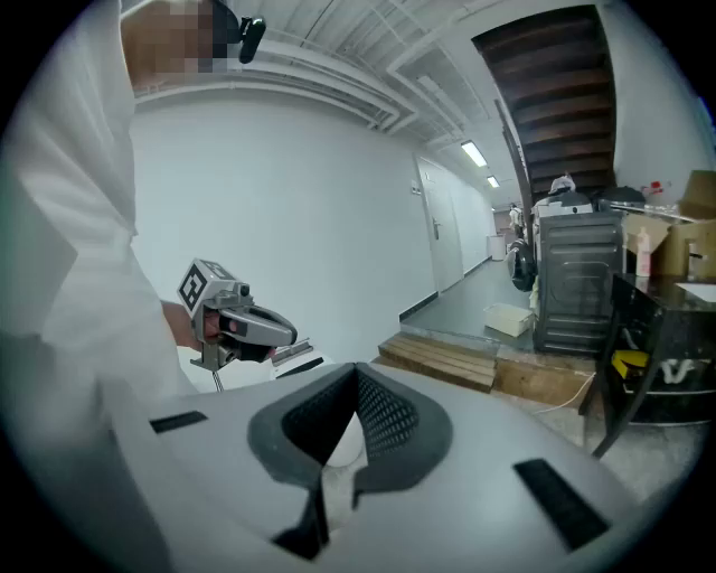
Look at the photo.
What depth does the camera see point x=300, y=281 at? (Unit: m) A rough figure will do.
about 1.2 m
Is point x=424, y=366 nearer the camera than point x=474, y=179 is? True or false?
true
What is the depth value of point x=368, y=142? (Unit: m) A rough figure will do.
about 1.5 m
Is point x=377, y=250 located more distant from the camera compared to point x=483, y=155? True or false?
false
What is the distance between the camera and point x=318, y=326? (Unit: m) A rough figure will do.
about 1.3 m
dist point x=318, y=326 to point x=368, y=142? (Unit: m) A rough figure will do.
about 1.9 m
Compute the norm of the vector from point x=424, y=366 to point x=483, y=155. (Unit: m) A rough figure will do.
about 4.3 m
